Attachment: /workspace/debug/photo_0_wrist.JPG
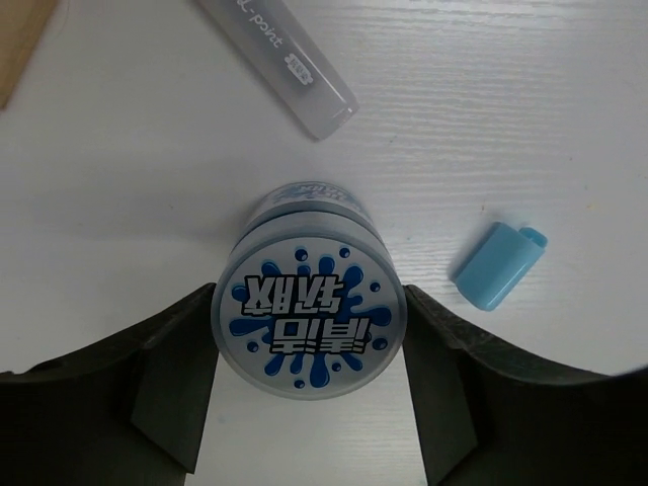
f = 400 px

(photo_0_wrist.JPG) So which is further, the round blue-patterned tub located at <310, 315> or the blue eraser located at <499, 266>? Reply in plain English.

Farther: the blue eraser

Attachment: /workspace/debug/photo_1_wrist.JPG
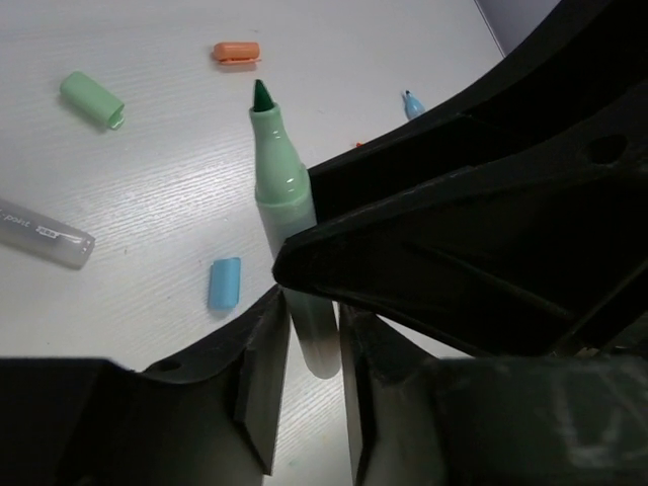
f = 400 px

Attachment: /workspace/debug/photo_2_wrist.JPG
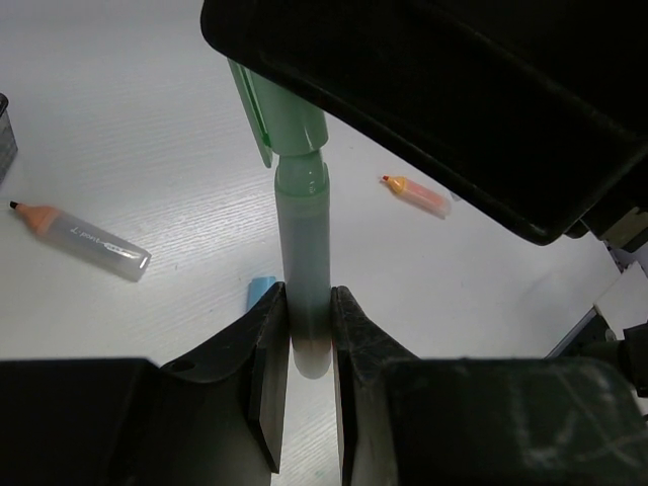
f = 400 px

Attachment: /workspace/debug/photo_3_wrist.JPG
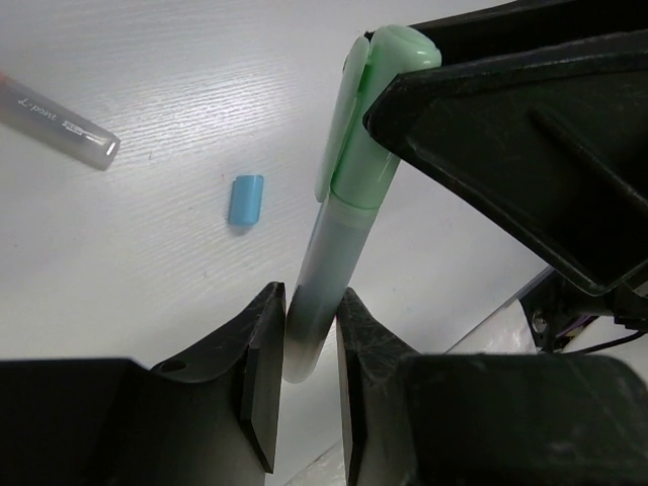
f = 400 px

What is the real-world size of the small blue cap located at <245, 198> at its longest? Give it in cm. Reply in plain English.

around 4.1 centimeters

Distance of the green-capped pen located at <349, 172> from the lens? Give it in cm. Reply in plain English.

About 9.8 centimeters from the camera.

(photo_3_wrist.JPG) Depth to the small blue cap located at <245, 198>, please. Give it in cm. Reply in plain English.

Close to 31.5 centimeters.

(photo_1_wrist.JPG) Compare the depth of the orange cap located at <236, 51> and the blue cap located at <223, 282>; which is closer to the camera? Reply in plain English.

It's the blue cap.

